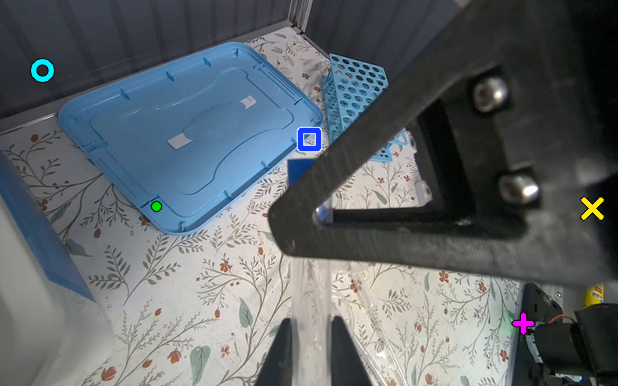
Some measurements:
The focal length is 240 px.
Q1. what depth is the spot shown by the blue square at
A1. 43.7 cm

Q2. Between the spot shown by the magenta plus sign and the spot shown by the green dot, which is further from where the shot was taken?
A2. the spot shown by the magenta plus sign

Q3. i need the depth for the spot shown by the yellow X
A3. 4.7 cm

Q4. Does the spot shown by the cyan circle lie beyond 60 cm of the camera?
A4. no

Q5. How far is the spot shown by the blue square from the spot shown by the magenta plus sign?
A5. 46.2 cm

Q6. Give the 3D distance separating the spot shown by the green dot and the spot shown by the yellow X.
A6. 36.1 cm

